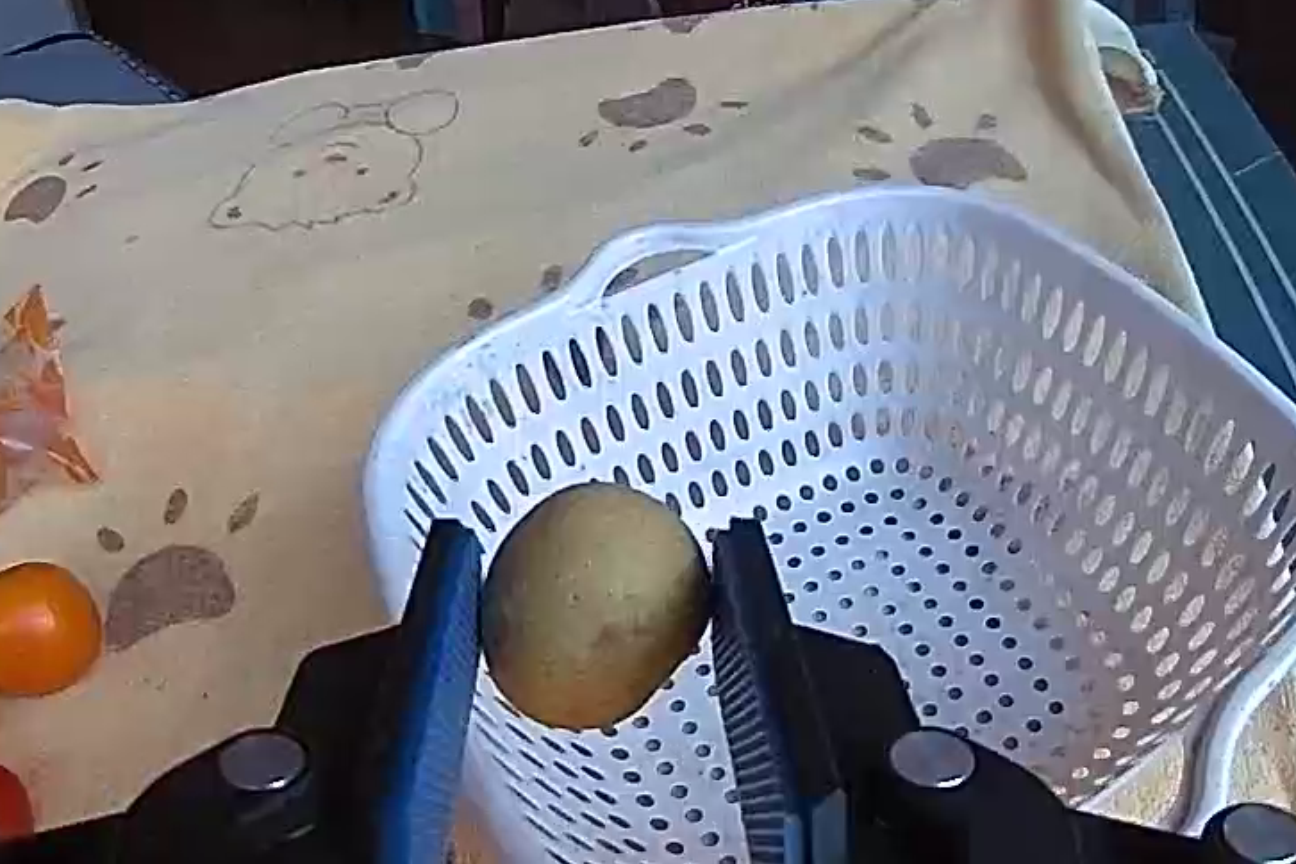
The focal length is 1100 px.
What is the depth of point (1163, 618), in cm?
21.4
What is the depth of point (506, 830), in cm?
15.1
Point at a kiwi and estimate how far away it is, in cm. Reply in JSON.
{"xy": [593, 606], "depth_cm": 11.1}
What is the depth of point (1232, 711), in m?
0.139
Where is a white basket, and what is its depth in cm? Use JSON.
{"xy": [1000, 461], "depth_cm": 26.4}
